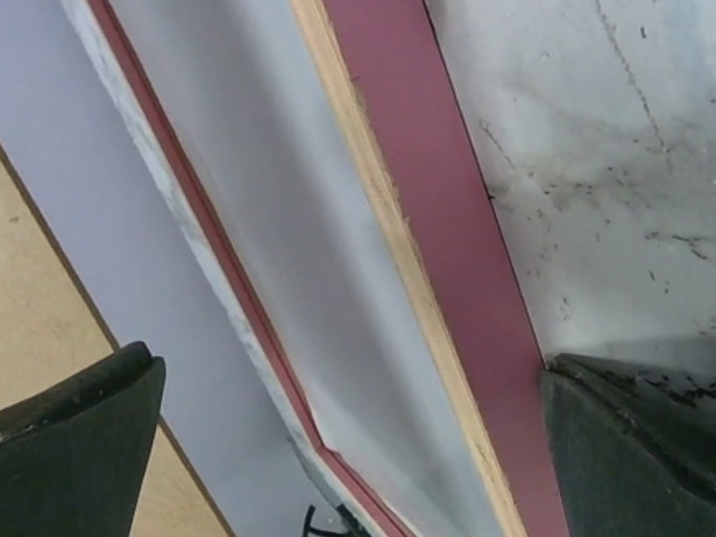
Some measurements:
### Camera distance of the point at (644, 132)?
~9.3 cm.

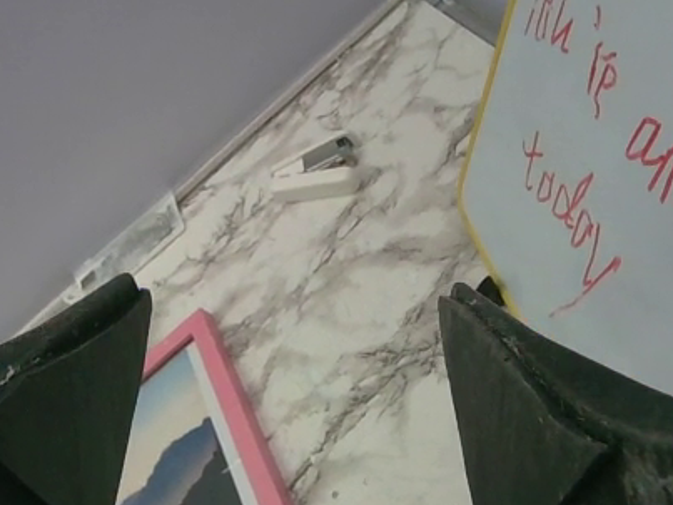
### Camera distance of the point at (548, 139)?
~41.6 cm.

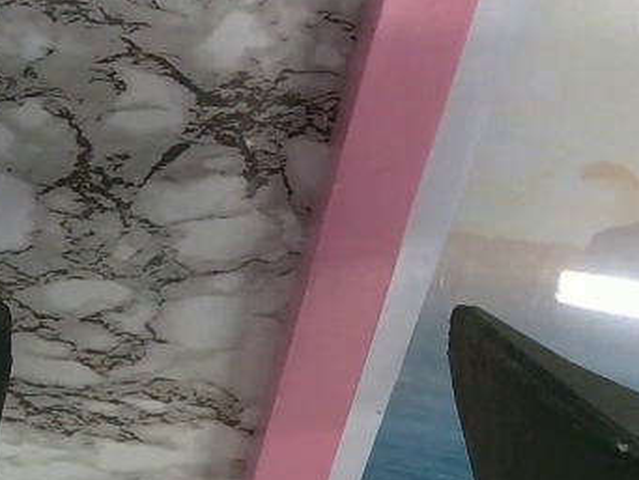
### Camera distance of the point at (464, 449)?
~23.6 cm.

